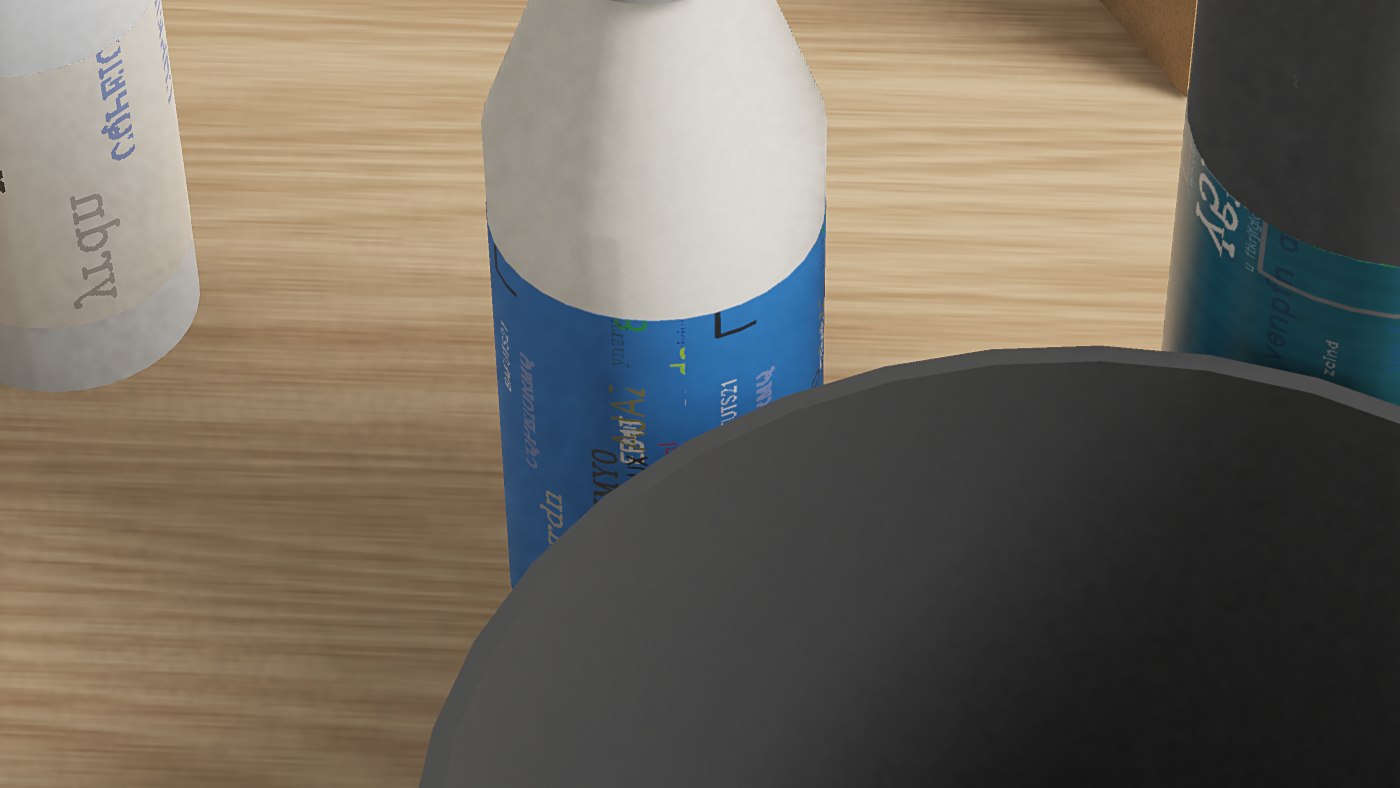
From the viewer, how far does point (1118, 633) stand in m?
0.575

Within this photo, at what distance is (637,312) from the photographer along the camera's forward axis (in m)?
0.550

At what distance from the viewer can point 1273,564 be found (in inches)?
21.98

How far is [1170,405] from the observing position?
54.3cm

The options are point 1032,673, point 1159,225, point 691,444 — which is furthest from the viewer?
point 1159,225

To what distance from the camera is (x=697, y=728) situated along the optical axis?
0.563 metres

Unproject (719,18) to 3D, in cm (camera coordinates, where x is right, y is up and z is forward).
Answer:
(0.3, 5.0, 52.9)

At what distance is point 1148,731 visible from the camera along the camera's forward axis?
589mm

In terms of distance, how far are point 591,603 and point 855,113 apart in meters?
0.211

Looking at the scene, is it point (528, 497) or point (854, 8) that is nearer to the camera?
point (528, 497)

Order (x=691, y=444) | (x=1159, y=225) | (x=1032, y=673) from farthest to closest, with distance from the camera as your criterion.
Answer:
1. (x=1159, y=225)
2. (x=1032, y=673)
3. (x=691, y=444)

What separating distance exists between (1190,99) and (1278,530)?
62 mm

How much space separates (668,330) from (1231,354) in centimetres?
7.7

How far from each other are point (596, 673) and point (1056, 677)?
0.081 metres

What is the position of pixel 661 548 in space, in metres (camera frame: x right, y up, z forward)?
(-0.005, -0.021, 0.533)

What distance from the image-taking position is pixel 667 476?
52.5 cm

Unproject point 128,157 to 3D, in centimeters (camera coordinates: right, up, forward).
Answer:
(-9.2, 3.8, 64.2)

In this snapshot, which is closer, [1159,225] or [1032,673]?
[1032,673]

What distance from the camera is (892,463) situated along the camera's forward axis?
0.547 metres

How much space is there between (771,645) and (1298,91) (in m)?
0.112

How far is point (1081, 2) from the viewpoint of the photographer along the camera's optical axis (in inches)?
29.05

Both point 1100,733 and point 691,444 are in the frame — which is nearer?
point 691,444

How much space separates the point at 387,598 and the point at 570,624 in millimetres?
118
